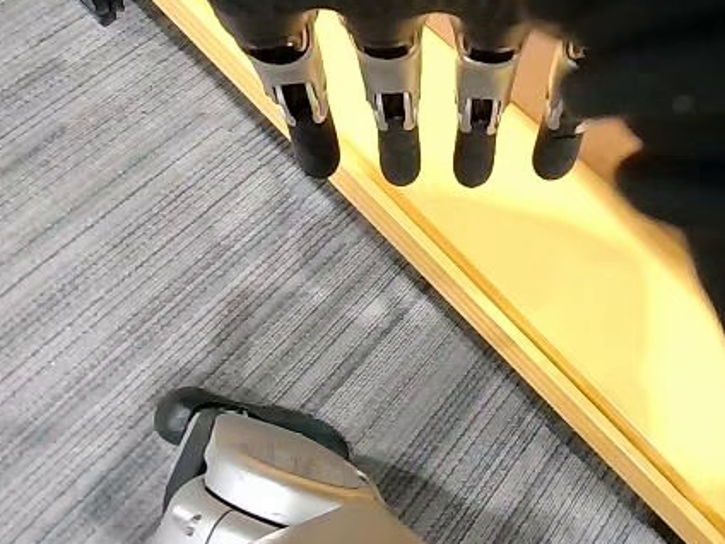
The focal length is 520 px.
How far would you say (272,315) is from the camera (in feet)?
1.884

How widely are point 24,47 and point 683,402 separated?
745mm

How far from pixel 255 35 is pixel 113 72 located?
0.611 m

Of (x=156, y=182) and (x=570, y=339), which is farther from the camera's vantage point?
(x=156, y=182)

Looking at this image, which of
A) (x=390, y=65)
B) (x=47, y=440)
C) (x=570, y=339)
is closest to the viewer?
(x=390, y=65)

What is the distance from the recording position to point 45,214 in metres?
0.584

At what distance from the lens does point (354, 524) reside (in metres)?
0.280

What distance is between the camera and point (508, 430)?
1.853 ft

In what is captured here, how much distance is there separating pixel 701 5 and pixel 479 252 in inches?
12.78

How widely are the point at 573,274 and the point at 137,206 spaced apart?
18.18 inches

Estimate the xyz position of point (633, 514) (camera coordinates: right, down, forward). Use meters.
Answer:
(0.309, 0.275, 0.556)

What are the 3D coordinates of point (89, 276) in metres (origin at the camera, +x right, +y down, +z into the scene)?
(-0.277, 0.003, 0.575)

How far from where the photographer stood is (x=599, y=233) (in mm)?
373

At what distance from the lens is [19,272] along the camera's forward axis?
0.572 meters

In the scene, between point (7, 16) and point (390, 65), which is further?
point (7, 16)

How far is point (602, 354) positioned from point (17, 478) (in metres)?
0.541

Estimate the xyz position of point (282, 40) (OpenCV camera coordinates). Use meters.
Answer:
(-0.016, -0.048, 0.108)

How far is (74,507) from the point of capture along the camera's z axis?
0.529m

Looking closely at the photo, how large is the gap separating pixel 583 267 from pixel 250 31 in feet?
1.075

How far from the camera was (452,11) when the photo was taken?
7.7cm

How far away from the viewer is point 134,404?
0.553 m

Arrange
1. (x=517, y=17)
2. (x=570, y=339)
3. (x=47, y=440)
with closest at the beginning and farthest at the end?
(x=517, y=17), (x=570, y=339), (x=47, y=440)

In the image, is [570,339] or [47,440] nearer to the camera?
[570,339]
